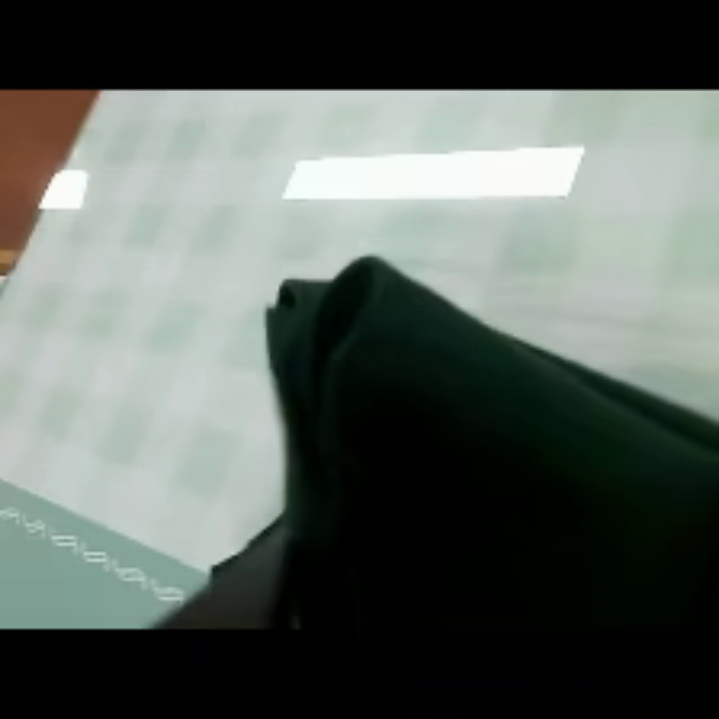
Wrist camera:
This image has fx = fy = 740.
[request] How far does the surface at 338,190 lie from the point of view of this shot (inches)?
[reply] That's 17.6 inches.
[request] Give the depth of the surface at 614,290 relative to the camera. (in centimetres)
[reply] 31.9 centimetres or so.
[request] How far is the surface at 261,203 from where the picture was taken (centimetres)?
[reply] Roughly 48.5 centimetres.
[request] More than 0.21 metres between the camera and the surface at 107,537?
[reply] yes
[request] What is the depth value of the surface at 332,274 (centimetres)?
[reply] It's roughly 42.1 centimetres from the lens.
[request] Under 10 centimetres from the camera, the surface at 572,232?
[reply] no
